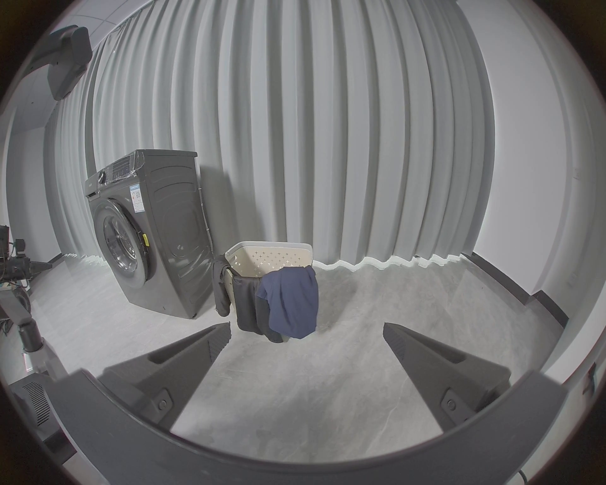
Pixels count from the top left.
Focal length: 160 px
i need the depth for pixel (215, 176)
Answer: 948 mm
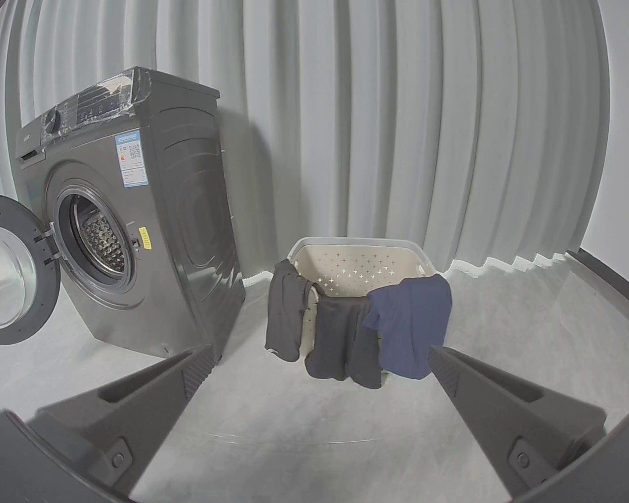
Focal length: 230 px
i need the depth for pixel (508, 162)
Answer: 822 mm
